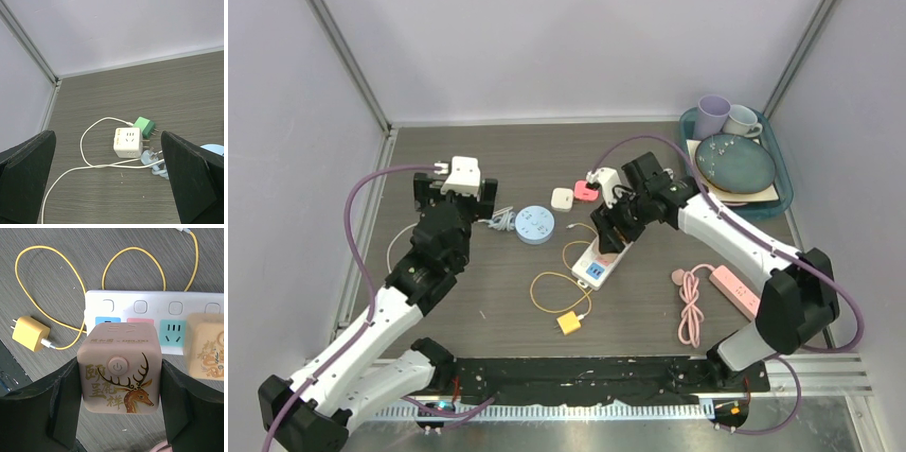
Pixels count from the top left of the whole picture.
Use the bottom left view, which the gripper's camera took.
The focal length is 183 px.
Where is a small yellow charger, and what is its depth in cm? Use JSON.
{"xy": [30, 333], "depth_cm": 27.5}
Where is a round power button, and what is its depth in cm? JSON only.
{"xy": [119, 368], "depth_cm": 11.9}
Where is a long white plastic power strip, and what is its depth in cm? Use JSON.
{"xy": [138, 305], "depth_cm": 22.4}
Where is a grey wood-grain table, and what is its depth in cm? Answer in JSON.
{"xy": [3, 284], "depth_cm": 29.3}
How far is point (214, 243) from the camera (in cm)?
22.1
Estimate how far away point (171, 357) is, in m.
0.268
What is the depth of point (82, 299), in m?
0.273
